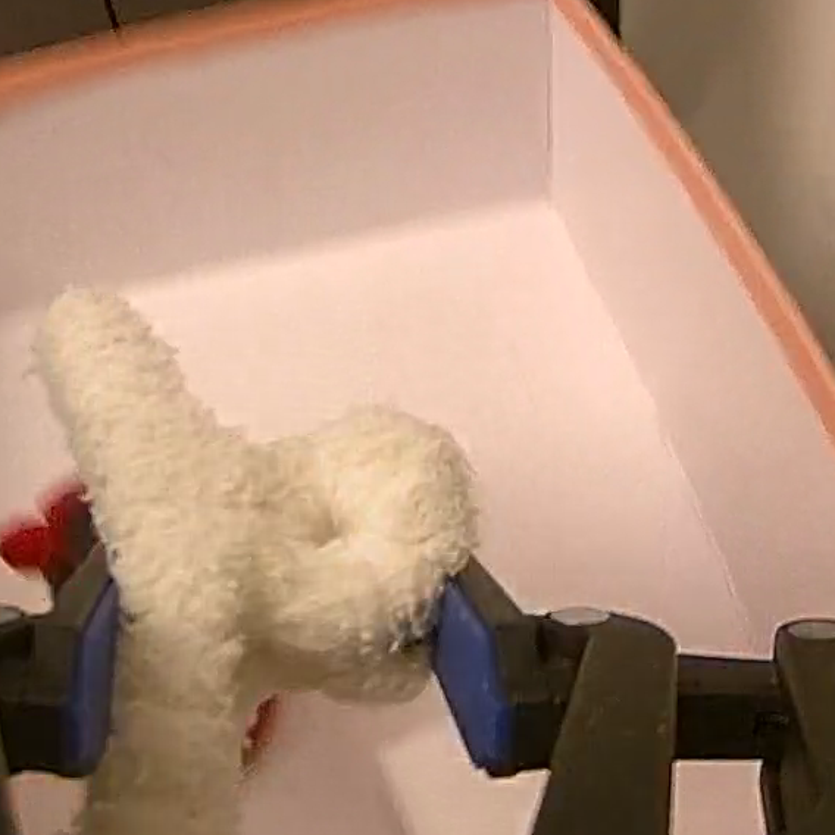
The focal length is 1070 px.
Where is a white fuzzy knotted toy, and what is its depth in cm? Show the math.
Location: (257, 529)
Opposite edges: (115, 580), (474, 552)
Apparent span = √((474 − 115)² + (580 − 552)²) = 360 px
Real span ≈ 4.5 cm
Depth = focal length × real span ÷ apparent span = 1070 × 4.5 ÷ 360 = 13.4 cm
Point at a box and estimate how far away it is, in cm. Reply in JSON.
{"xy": [819, 400], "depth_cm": 24.3}
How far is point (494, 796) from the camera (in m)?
0.29
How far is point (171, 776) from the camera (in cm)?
10.5
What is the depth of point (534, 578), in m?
0.34
